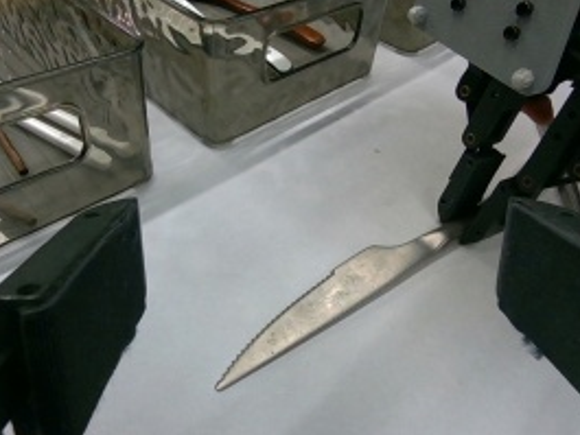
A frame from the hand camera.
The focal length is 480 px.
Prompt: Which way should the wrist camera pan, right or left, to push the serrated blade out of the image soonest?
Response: left

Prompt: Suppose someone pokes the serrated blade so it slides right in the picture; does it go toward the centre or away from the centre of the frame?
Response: away from the centre

